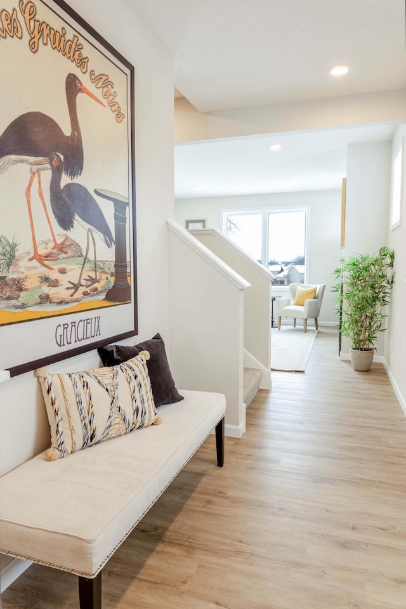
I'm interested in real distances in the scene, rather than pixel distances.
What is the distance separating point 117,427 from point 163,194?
166 cm

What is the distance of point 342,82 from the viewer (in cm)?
338

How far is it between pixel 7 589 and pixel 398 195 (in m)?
4.28

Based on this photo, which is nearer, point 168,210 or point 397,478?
point 397,478

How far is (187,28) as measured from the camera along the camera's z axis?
8.50 ft

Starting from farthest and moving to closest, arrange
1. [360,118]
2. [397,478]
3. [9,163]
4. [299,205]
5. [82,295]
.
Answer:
[299,205] > [360,118] > [397,478] > [82,295] > [9,163]

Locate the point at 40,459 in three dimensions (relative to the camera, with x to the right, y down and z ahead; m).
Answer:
(-0.63, 0.60, 1.62)

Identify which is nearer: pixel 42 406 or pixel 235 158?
pixel 42 406

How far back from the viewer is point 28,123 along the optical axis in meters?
1.58

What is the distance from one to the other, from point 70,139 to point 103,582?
1.81 metres

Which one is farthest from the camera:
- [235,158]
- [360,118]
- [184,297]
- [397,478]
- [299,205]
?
[299,205]

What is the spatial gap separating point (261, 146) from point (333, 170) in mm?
1814

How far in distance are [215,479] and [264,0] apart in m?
2.69

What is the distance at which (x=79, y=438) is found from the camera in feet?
5.54

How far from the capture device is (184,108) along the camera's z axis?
4027 mm

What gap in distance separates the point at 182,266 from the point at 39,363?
141cm

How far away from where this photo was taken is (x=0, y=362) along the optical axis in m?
1.50

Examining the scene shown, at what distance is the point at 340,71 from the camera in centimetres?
316

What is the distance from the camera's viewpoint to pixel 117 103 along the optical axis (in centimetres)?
220

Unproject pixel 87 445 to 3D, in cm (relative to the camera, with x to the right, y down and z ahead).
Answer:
(-48, 58, 173)

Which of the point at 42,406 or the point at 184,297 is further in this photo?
the point at 184,297

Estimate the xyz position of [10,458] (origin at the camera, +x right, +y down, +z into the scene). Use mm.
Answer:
(-723, 578, 1566)

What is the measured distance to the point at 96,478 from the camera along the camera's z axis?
1.49 meters
